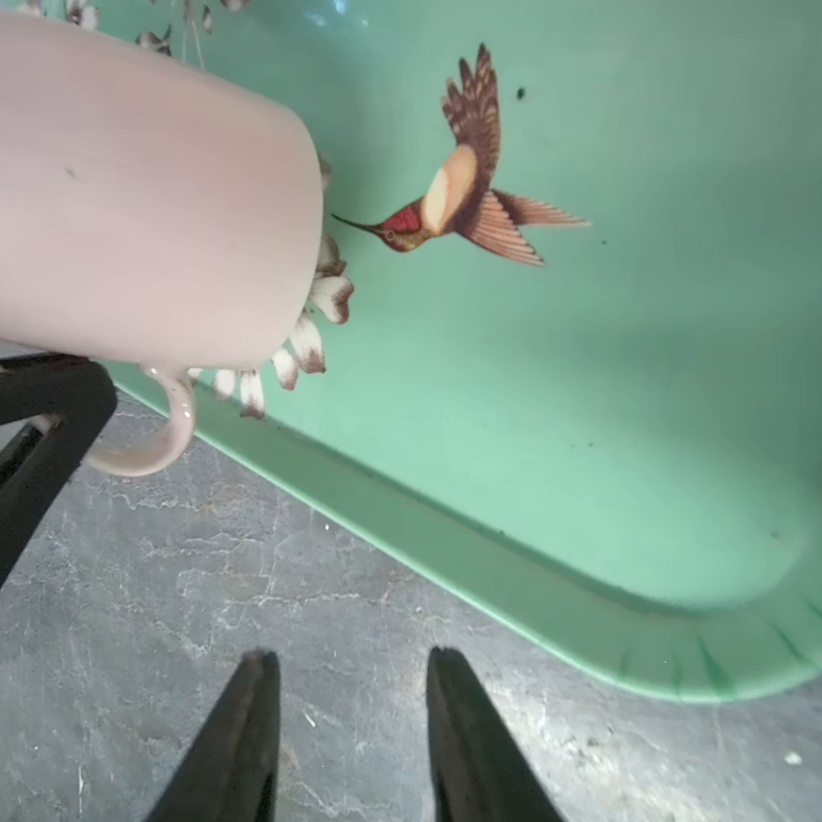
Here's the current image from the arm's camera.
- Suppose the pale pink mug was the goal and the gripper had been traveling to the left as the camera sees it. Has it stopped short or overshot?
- Stopped short.
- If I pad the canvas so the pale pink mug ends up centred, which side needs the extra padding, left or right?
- Left.
